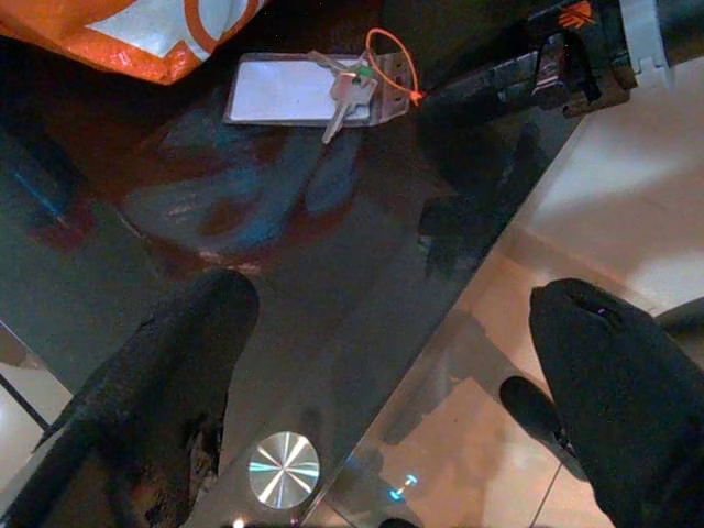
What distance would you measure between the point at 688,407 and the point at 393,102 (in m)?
0.25

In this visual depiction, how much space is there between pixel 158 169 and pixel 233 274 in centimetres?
20.2

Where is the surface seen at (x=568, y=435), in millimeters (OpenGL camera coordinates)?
(40, -32, -84)

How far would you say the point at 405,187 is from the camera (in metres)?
0.26

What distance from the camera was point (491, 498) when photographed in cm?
69.2

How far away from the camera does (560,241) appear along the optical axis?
0.84m

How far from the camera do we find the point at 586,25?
0.719 ft

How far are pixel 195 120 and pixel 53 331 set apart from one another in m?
0.14

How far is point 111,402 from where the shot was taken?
59 millimetres

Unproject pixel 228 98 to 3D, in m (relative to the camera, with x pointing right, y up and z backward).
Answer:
(-0.082, 0.106, -0.287)

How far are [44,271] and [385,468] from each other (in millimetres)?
606

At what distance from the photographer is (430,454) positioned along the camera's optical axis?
2.349 feet

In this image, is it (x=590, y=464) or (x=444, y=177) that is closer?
(x=590, y=464)

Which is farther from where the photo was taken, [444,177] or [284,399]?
[444,177]

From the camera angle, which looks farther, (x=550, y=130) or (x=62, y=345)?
(x=550, y=130)

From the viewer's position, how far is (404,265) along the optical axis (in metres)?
0.24

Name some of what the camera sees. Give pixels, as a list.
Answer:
- round metal stud (283, 471)

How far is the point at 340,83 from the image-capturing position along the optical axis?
0.935ft
